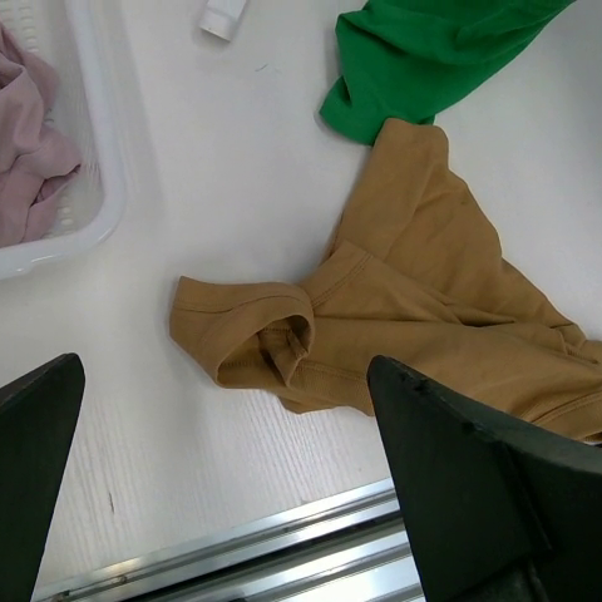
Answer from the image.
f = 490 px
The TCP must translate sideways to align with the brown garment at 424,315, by 14 cm right.
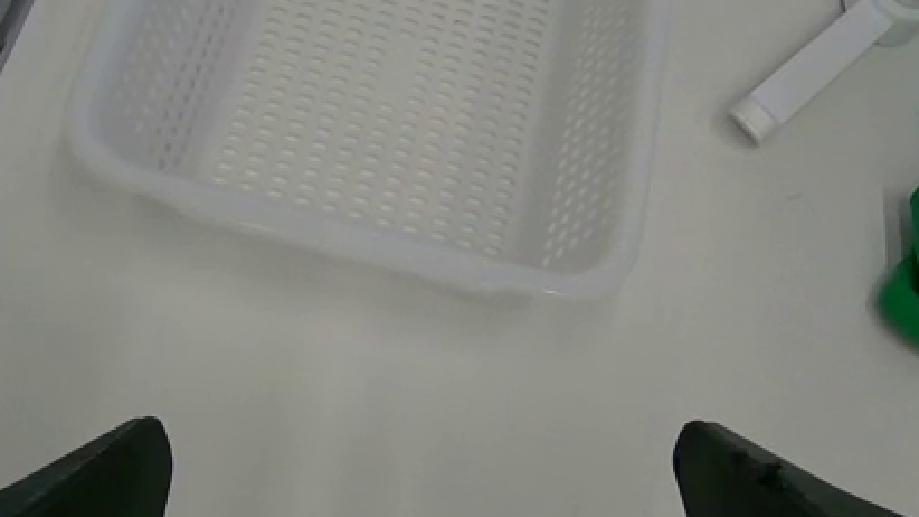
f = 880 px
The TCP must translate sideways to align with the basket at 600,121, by 8 cm right.
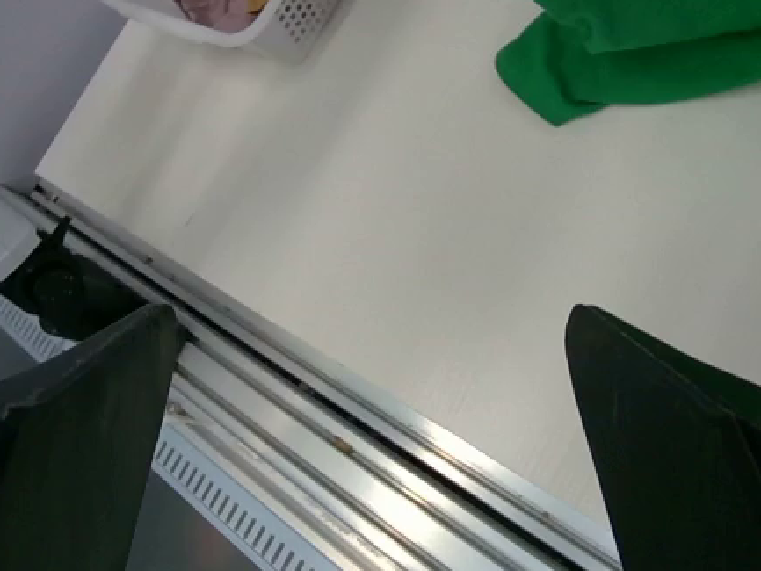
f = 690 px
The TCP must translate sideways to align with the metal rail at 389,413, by 1 cm right.
